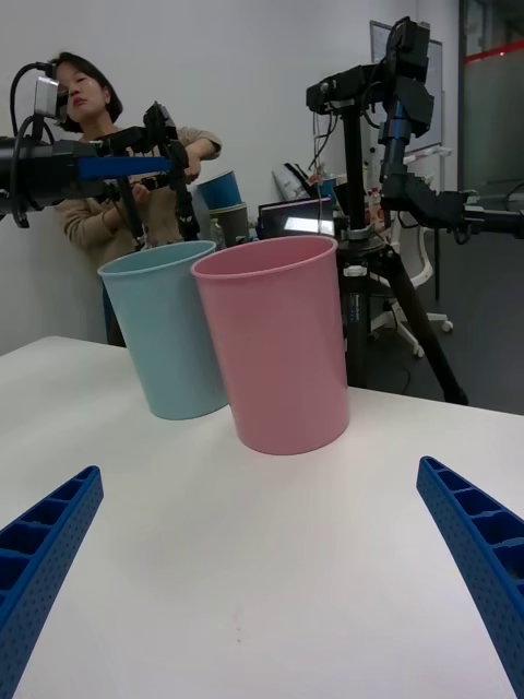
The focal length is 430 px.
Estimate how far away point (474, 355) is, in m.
2.15
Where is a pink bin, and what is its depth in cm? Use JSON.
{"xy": [275, 326], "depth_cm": 42.2}
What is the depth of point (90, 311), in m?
1.59
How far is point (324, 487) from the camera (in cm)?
43.0
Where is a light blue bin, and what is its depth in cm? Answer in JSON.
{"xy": [158, 309], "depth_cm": 52.9}
